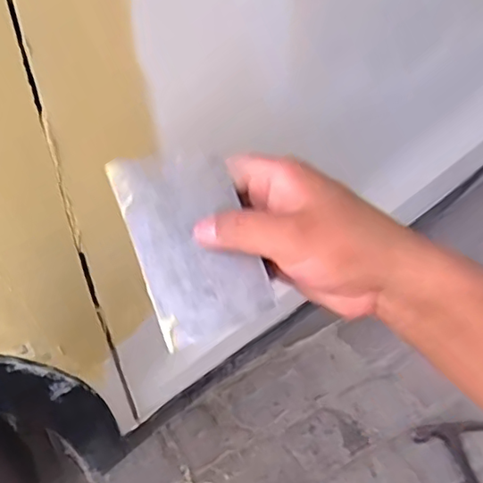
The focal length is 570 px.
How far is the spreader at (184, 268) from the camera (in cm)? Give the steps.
Endpoints: (152, 155), (216, 338)
Real size ≈ 12.5 cm
Apparent size = √((216 - 152)² + (338 - 155)²) = 194 px
Distance = focal length × real size / apparent size = 570 × 12.5 / 194 = 36.7 cm
